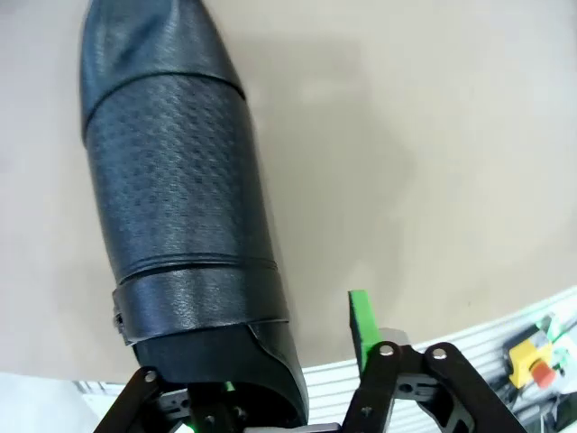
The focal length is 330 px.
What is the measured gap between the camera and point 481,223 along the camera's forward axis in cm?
19.8

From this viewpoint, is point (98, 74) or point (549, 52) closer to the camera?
point (98, 74)

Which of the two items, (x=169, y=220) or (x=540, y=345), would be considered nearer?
(x=169, y=220)

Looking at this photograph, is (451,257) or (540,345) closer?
(451,257)

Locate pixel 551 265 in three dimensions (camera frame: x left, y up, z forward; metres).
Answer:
(-0.231, -0.038, 0.222)

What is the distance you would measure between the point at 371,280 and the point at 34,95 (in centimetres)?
24.4

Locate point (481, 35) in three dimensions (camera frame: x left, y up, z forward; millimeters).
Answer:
(-114, 111, 148)

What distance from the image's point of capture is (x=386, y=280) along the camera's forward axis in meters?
0.209

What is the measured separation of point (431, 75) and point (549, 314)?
532mm

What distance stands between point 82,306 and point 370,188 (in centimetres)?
21.6

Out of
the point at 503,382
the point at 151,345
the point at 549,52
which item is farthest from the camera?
the point at 503,382

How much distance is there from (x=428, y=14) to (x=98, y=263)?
0.823 feet

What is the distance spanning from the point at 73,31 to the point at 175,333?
6.59 inches

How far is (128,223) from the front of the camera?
0.376 ft

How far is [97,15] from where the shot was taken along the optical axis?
10.7 cm

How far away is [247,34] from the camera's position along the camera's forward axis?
0.145 m

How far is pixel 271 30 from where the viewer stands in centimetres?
14.5

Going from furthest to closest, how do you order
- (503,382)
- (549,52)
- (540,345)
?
(503,382) > (540,345) > (549,52)

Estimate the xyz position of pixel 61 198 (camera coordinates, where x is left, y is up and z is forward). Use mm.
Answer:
(142, 15, 170)

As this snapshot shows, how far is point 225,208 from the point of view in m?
0.121

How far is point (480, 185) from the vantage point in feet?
0.612

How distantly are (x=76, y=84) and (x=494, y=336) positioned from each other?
601 mm

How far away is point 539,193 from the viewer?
7.57 inches
